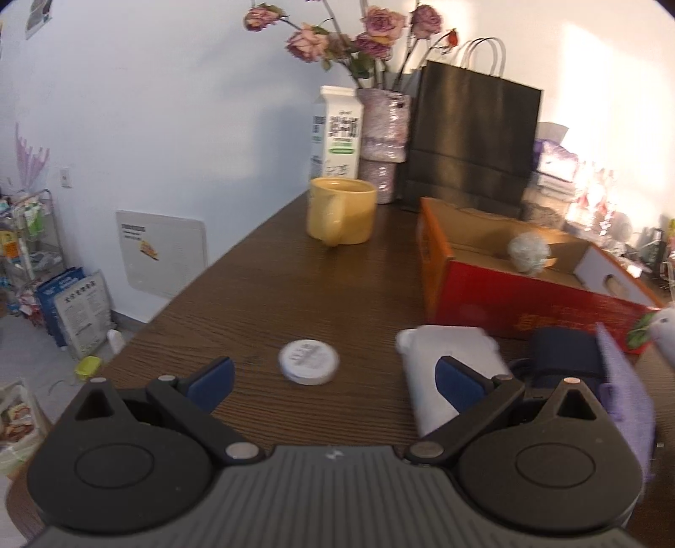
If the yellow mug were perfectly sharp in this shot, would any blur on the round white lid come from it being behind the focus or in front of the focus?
in front of the focus
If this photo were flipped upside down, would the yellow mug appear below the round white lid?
yes
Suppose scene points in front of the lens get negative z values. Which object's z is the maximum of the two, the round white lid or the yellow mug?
the round white lid
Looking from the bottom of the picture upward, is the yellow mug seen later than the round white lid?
yes
